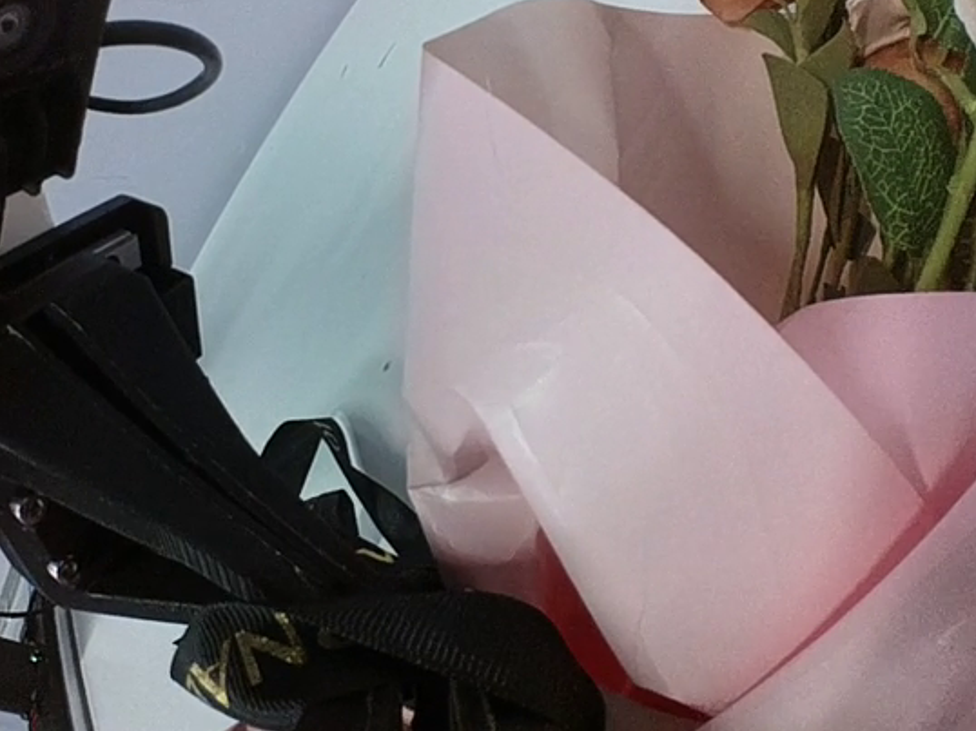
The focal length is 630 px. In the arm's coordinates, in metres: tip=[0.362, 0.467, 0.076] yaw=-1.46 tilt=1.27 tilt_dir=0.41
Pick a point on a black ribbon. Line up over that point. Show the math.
Black ribbon: pixel (400, 650)
Where the gripper would land: (636, 642)
Error right in the picture ≈ 0.013 m (measured parallel to the ground, though from here the point appears left of the landing spot)
Error up in the picture ≈ -0.009 m
Picture right, in the arm's axes = (cos(yaw), sin(yaw)) = (cos(-1.46), sin(-1.46)) = (0.111, -0.994)
Picture up, in the arm's axes = (-sin(yaw), cos(yaw)) = (0.994, 0.111)
Move = error right · picture right + error up · picture up = 0.013 · (0.111, -0.994) + (-0.009) · (0.994, 0.111) = (-0.008, -0.014) m
Goal = tip + move = (0.362, 0.467) + (-0.008, -0.014) = (0.354, 0.453) m
Length of the move = √((-0.008)² + (-0.014)²) = 0.016 m
Lined up to begin with (within 0.02 m)? 0.016 < 0.02, so yes
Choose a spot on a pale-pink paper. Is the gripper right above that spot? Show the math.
Pale-pink paper: pixel (635, 467)
Where the gripper would land: (636, 642)
Error right in the picture ≈ 0.044 m
Error up in the picture ≈ 0.009 m
Picture right, in the arm's axes = (cos(yaw), sin(yaw)) = (cos(-1.46), sin(-1.46)) = (0.111, -0.994)
Picture up, in the arm's axes = (-sin(yaw), cos(yaw)) = (0.994, 0.111)
Move = error right · picture right + error up · picture up = 0.044 · (0.111, -0.994) + 0.009 · (0.994, 0.111) = (0.014, -0.043) m
Goal = tip + move = (0.362, 0.467) + (0.014, -0.043) = (0.376, 0.424) m
Length of the move = √(0.014² + (-0.043)²) = 0.045 m
Lined up (within 0.02 m)? 0.045 ≥ 0.02, so no
